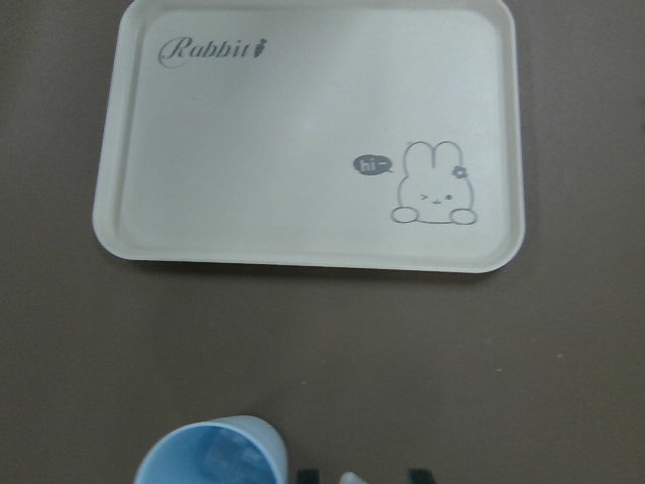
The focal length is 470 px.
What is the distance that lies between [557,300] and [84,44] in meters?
0.415

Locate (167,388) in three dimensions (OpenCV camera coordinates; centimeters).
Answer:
(-10.8, 10.3, 32.3)

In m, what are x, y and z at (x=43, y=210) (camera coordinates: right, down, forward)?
(-0.214, -0.023, 0.355)

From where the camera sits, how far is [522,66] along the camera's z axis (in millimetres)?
354

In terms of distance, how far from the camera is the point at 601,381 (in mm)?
307

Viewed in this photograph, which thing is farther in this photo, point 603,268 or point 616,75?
point 616,75

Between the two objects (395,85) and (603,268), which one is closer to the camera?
(603,268)

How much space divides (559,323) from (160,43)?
14.47 inches

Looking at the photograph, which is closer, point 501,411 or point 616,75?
point 501,411

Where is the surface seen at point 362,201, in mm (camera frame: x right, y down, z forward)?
(28, -29, 340)

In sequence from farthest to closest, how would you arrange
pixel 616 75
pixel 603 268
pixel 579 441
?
pixel 616 75, pixel 603 268, pixel 579 441

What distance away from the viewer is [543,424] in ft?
0.997

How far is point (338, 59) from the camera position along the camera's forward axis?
0.364 metres

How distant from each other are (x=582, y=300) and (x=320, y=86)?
24.4 centimetres

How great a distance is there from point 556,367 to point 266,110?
276 millimetres

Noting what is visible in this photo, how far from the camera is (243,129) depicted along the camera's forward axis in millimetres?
357

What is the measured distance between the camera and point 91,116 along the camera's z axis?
36.9cm

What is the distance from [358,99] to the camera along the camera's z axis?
0.357m

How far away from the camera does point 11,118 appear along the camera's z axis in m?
0.373

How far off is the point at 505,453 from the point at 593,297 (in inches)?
4.72

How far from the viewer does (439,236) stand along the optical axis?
33.1 centimetres

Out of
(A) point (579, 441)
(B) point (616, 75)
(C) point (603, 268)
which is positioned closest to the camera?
(A) point (579, 441)

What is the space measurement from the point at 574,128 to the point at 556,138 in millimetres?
16
